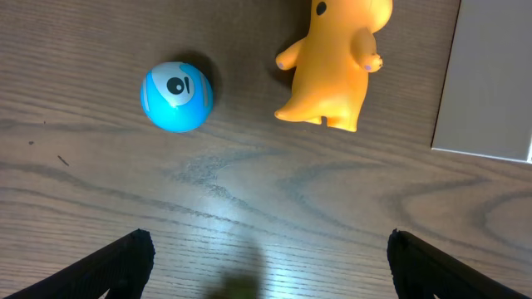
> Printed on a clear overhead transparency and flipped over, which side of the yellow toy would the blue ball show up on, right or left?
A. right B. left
A
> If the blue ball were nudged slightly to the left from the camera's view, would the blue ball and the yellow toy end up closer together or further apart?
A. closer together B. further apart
B
